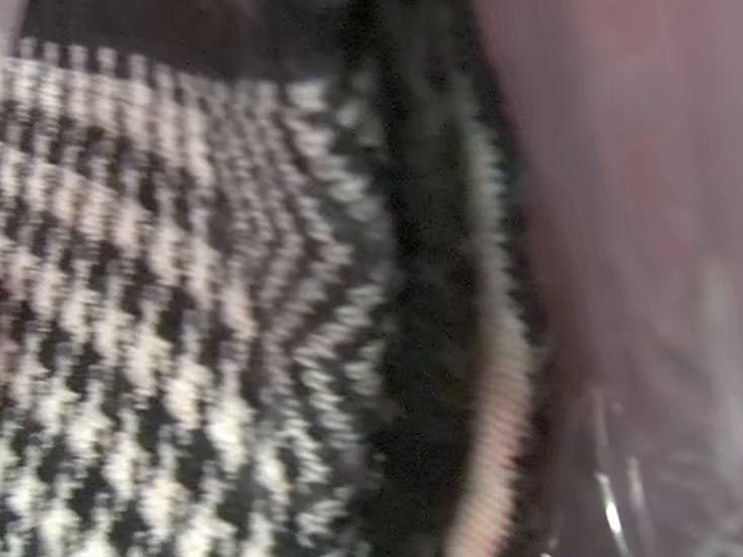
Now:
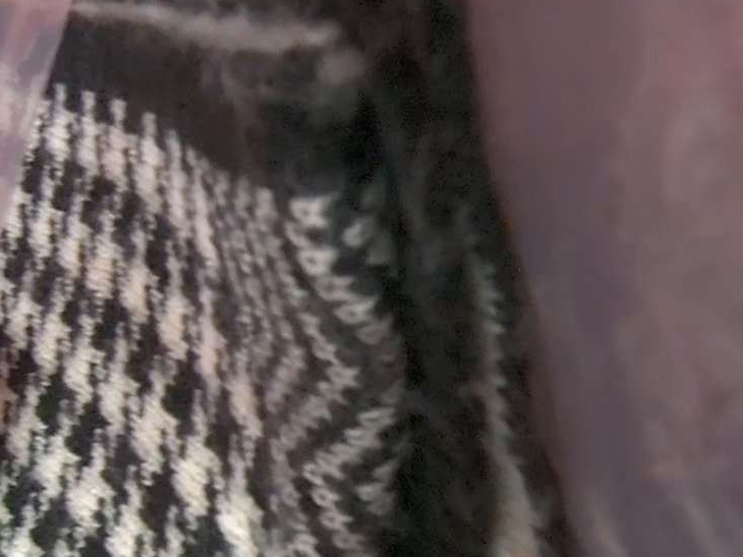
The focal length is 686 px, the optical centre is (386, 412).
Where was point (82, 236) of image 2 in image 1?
[76, 185]
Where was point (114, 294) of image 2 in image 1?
[107, 235]
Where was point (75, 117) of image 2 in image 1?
[65, 73]
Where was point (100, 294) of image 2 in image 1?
[93, 237]
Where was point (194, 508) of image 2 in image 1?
[186, 423]
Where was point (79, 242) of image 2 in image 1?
[73, 192]
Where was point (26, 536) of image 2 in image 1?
[31, 474]
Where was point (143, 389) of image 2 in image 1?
[136, 320]
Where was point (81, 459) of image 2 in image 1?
[80, 396]
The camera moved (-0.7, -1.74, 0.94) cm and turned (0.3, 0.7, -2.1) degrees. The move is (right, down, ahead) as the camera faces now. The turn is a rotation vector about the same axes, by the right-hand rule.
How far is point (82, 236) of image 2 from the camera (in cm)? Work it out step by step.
Same point in image 1: (76, 185)
Lens distortion: small, but non-square pixels can throw off triangulation
Estimated depth ≈ 18.1 cm
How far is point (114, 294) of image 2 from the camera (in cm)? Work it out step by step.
Same point in image 1: (107, 235)
Lens distortion: small, but non-square pixels can throw off triangulation
Estimated depth ≈ 17.1 cm
